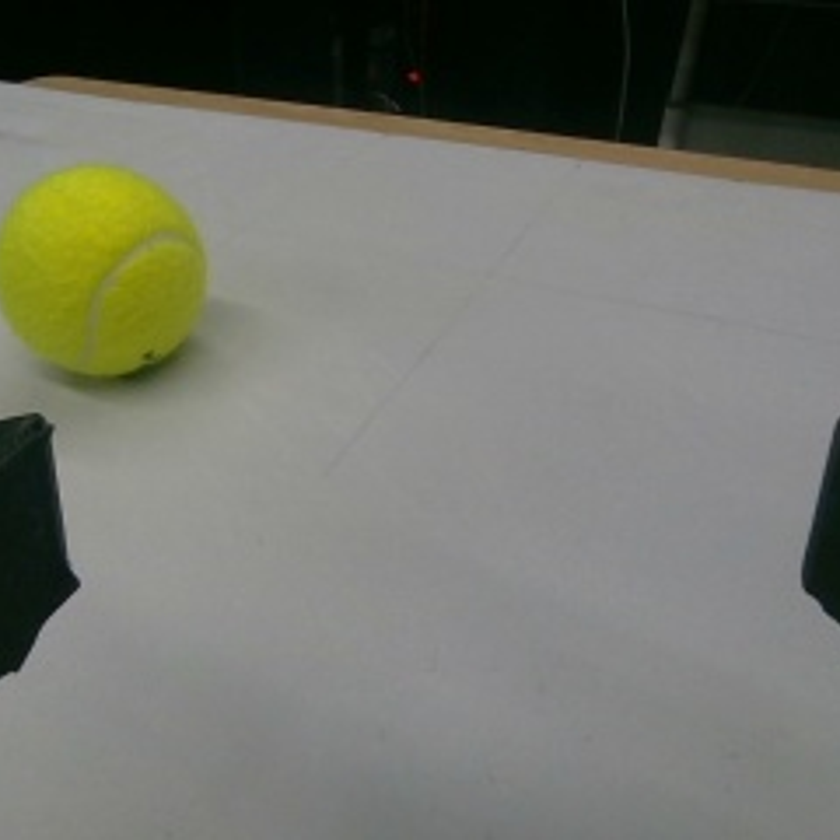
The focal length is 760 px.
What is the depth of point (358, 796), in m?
0.14
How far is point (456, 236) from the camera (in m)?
0.34
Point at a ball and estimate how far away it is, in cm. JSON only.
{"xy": [99, 253], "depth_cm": 21.7}
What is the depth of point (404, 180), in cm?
39.0
